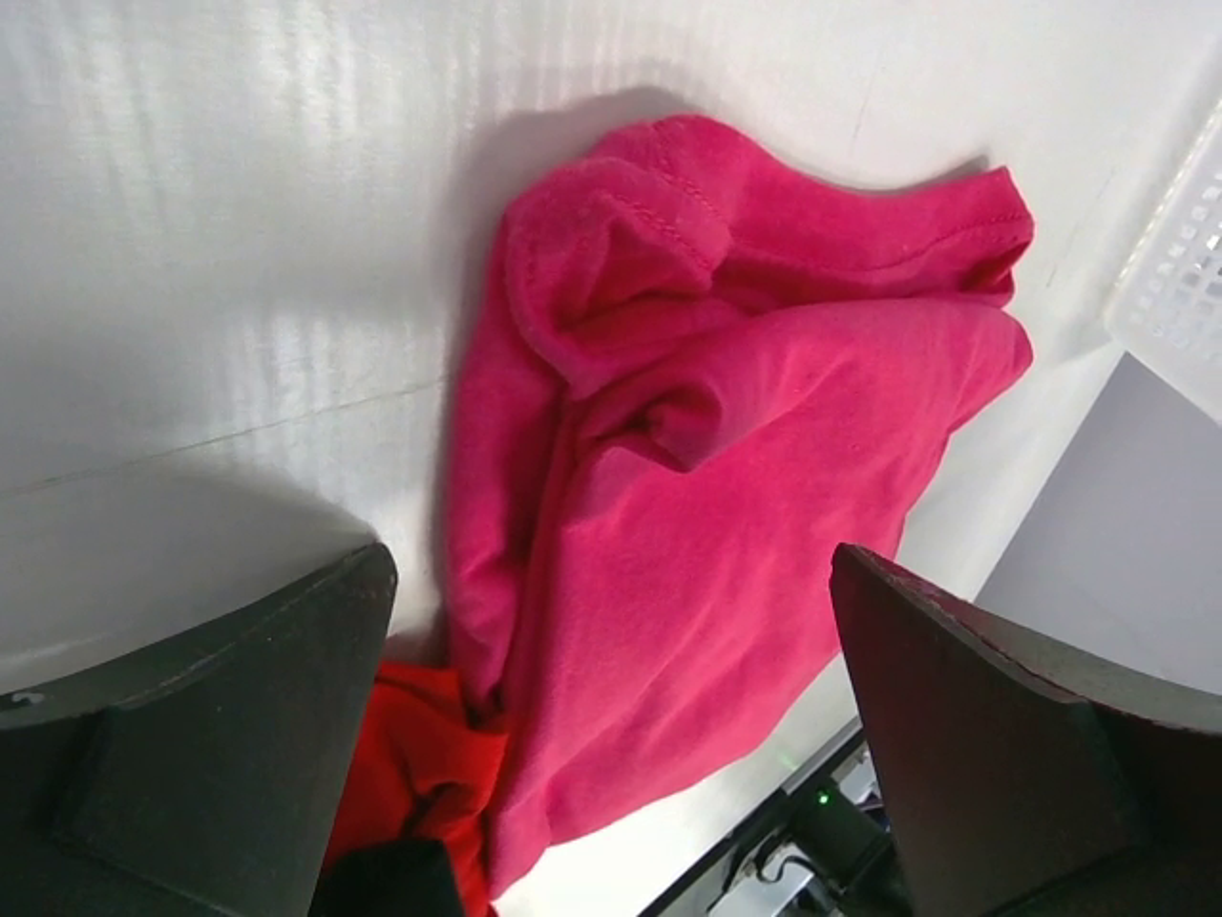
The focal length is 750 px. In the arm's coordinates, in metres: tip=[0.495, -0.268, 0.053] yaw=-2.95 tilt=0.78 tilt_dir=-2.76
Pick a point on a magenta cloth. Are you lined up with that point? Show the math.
Magenta cloth: at (732, 354)
Spot straight below the gripper: (579, 534)
Error right in the picture: about 0.033 m
Error up in the picture: about 0.033 m
Picture right, in the arm's axes = (cos(yaw), sin(yaw)) = (cos(-2.95), sin(-2.95)) = (-0.982, -0.190)
Picture up, in the arm's axes = (-sin(yaw), cos(yaw)) = (0.190, -0.982)
Move = error right * picture right + error up * picture up = 0.033 * (-0.982, -0.190) + 0.033 * (0.190, -0.982) = (-0.026, -0.039) m
Goal = tip + move = (0.495, -0.268) + (-0.026, -0.039) = (0.469, -0.307) m
Length of the move = sqrt((-0.026)^2 + (-0.039)^2) = 0.047 m
Lined up (within 0.02 m)? 0.047 >= 0.02, so no
